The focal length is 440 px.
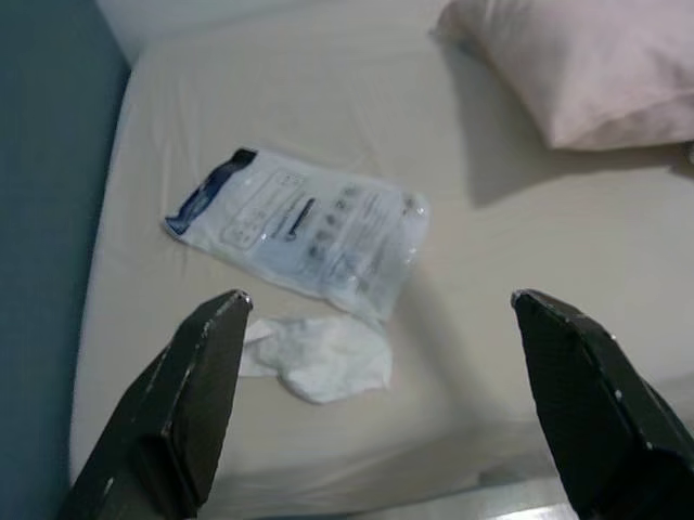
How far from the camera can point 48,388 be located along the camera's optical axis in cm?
46.8

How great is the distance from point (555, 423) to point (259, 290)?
0.459 m

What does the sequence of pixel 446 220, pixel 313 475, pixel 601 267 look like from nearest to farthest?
pixel 313 475 < pixel 601 267 < pixel 446 220

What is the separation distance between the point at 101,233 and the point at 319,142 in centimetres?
32.5

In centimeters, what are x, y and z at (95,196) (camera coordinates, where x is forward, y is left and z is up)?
(64.9, 37.1, 9.0)

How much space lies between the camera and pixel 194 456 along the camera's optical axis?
75 mm

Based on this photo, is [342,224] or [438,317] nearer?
[438,317]

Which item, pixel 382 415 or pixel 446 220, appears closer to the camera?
pixel 382 415

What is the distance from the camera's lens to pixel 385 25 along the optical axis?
2.632ft

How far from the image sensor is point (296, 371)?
45.5 cm

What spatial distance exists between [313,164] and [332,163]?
2.7 centimetres

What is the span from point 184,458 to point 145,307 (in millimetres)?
509

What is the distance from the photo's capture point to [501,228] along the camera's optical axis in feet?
1.662

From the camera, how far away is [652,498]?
0.066 metres

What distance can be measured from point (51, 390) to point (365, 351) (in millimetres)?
336

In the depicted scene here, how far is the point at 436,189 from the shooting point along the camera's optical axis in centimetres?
54.9

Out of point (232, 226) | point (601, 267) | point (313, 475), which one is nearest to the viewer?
point (313, 475)

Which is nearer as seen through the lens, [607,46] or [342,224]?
[607,46]

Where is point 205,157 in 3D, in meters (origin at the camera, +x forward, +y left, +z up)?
(0.677, 0.220, 0.153)

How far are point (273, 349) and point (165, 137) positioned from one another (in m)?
0.439

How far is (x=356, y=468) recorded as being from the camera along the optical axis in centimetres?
41.4

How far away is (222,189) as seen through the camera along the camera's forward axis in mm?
627

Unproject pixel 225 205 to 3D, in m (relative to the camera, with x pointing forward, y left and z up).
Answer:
(0.610, 0.171, 0.072)
